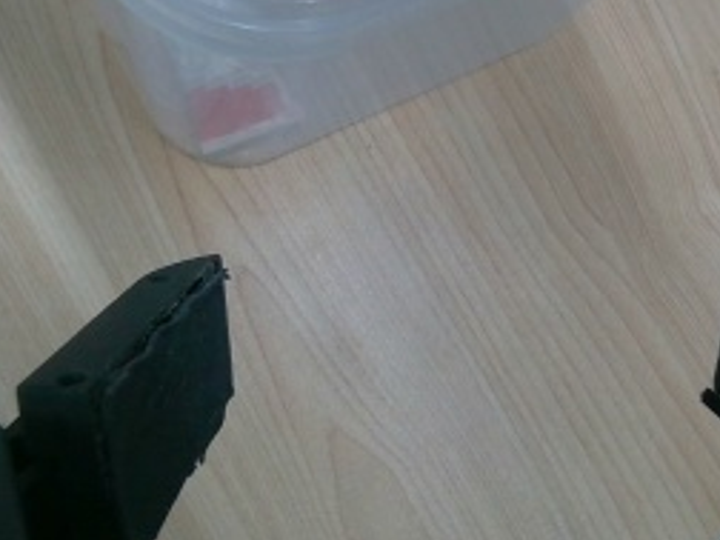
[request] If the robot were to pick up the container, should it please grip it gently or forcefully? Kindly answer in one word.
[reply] Gently
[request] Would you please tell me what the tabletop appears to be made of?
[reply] It appears to be made of light-coloured wood or a wood-look laminate.
[request] What's the front-to-back distance from the red label at pixel column 235, row 110 to point column 618, row 315, relative to the camera, in millimeters?
[reply] The gap is 37 mm.
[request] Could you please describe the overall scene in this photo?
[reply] A clear, see-through container stands on a light wood-grain surface at the top of the view, with a small red and white patch visible at its lower left. A dark gripper finger reaches in from the lower left, and a small bit of another dark part shows at the right edge. The surface between them is empty.
